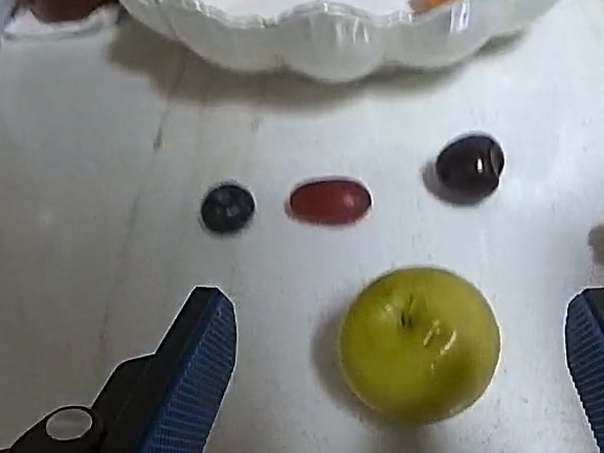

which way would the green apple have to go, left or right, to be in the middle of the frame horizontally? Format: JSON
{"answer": "left"}
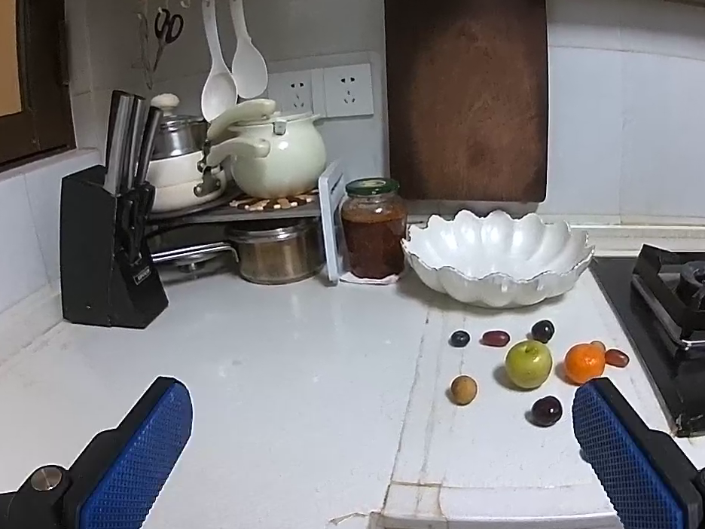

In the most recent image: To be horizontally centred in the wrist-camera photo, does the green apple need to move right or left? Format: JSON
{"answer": "left"}
